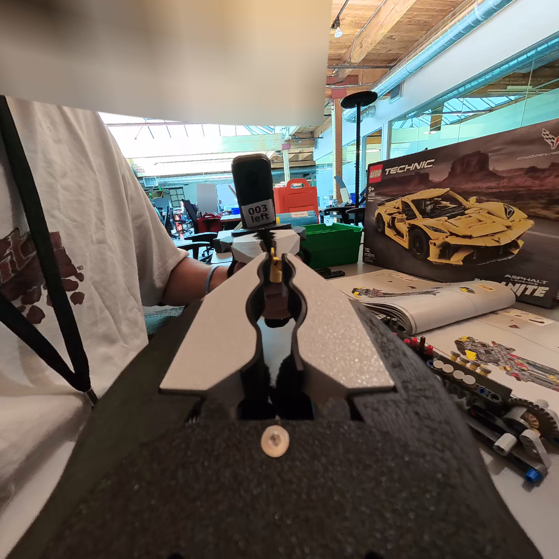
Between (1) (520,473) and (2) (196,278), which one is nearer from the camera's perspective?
(1) (520,473)

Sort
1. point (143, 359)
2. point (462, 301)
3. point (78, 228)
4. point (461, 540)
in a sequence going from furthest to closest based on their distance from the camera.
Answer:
point (462, 301) → point (78, 228) → point (143, 359) → point (461, 540)

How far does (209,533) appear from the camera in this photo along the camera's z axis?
0.038 metres

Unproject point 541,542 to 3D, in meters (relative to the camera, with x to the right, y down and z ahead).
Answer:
(0.143, 0.143, 0.128)

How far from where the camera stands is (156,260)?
1.346 ft

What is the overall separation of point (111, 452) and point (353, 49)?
19.470 ft

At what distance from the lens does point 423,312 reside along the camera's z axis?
1.042 ft

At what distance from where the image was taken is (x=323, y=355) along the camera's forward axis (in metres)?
0.072

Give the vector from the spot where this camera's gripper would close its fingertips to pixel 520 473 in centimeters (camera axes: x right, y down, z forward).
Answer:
(16.4, 14.7, 0.7)

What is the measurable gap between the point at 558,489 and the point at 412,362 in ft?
0.626

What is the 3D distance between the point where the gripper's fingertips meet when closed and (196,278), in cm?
31.7

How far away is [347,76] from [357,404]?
20.956 ft

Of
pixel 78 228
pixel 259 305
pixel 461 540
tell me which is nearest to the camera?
pixel 461 540

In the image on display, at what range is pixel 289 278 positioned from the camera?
0.124m

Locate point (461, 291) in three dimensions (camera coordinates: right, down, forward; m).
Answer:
(0.275, 0.019, 0.354)

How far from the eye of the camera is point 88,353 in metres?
0.231

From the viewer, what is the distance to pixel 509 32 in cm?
301.3

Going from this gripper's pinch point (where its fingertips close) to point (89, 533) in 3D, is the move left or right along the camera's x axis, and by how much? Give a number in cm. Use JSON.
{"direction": "left", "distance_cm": 3.0}

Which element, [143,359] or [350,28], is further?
[350,28]

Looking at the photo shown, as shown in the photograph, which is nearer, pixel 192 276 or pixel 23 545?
pixel 23 545

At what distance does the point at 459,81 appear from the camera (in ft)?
11.964

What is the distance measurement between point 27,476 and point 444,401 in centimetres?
25.2

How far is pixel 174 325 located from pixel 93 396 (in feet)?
0.635

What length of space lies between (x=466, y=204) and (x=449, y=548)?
52.5 cm

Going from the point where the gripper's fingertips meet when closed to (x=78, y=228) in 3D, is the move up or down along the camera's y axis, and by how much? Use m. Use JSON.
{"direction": "up", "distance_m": 0.035}

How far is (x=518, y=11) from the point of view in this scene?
288.8 cm

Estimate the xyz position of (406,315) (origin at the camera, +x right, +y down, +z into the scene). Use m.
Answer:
(0.168, 0.048, 0.311)
